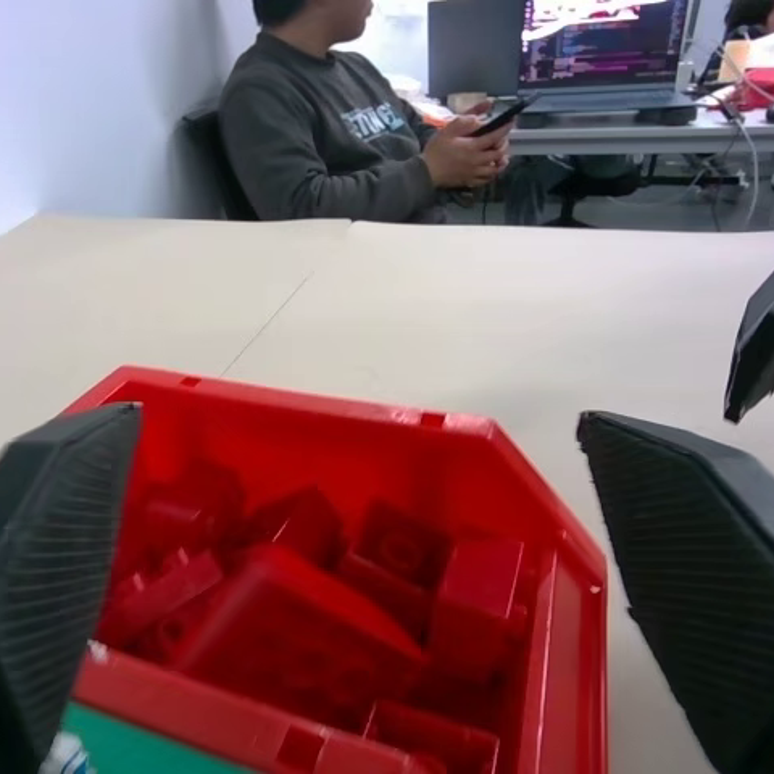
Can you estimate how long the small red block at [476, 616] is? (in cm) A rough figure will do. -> 4 cm.
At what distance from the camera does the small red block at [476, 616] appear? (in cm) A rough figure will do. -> 18 cm.
